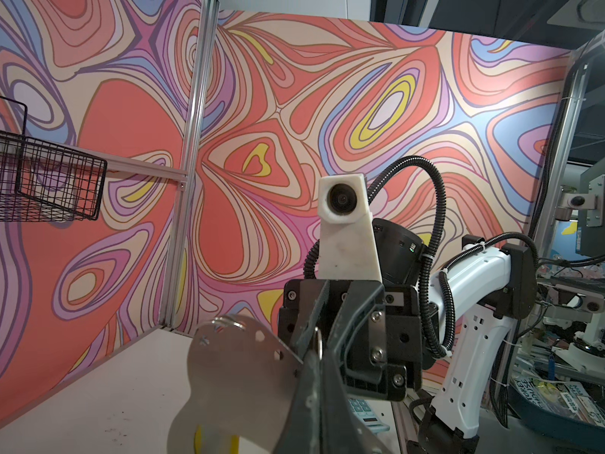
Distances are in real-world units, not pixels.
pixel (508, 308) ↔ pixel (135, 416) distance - 70.8 cm
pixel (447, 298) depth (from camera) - 30.8 cm
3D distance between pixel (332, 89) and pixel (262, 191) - 35.1 cm
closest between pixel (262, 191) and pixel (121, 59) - pixel (121, 59)
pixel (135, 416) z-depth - 52.6 cm
